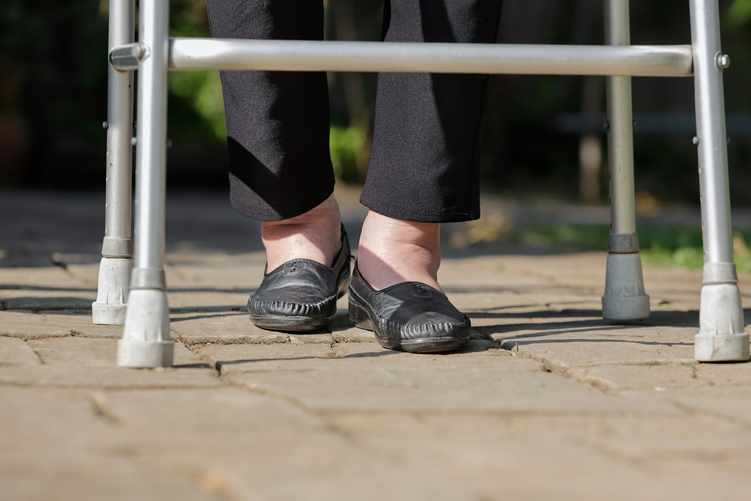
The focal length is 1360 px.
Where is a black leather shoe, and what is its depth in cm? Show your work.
Pixel: (407, 315)
Opposite edges: (349, 297), (468, 336)
Size in the image = √((468 − 349)² + (336 − 297)²) = 125 px
Physical size ≈ 12.2 cm
Distance = focal length × physical size ÷ size in the image = 1360 × 12.2 ÷ 125 = 132.7 cm
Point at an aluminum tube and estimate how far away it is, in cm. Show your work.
Pixel: (429, 57)
Opposite edges: (169, 53), (688, 61)
Size in the image = √((688 − 169)² + (61 − 53)²) = 519 px
Physical size ≈ 46.1 cm
Distance = focal length × physical size ÷ size in the image = 1360 × 46.1 ÷ 519 = 120.8 cm
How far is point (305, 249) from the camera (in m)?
1.454
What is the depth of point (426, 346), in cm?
129.3
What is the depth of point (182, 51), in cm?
119.7
